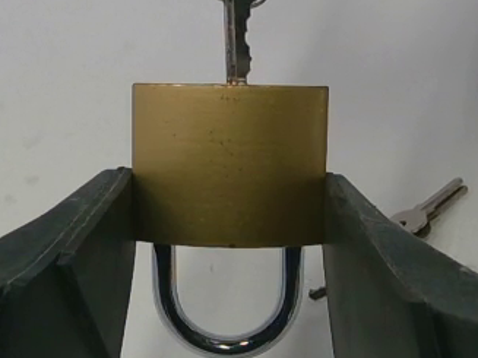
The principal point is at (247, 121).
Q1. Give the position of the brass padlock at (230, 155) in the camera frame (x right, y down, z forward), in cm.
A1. (-0.4, 0.8, 13.8)

